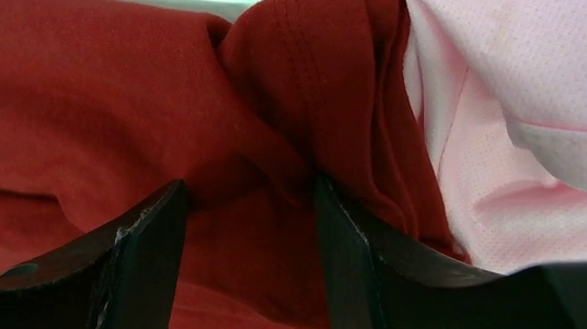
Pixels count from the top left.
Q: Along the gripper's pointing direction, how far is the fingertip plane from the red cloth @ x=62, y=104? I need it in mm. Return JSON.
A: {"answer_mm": 23}
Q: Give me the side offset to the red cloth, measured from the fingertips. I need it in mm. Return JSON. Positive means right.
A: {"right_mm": -65}
